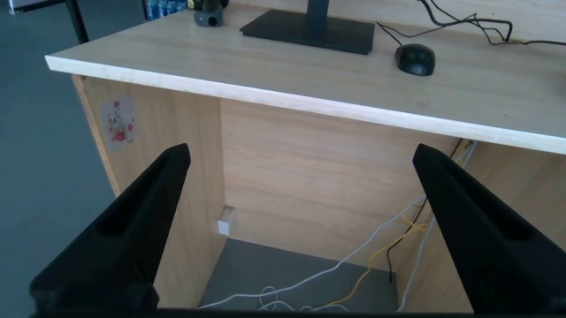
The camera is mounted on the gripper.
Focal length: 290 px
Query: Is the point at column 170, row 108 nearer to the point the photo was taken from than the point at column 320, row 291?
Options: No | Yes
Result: Yes
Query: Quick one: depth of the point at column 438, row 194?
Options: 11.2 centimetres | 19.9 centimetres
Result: 11.2 centimetres
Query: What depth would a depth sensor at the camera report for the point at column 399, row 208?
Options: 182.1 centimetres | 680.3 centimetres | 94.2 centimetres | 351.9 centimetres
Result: 94.2 centimetres
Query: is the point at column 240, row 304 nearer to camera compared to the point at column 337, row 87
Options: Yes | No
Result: No
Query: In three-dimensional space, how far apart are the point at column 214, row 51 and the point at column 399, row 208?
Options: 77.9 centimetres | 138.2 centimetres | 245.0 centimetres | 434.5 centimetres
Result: 77.9 centimetres
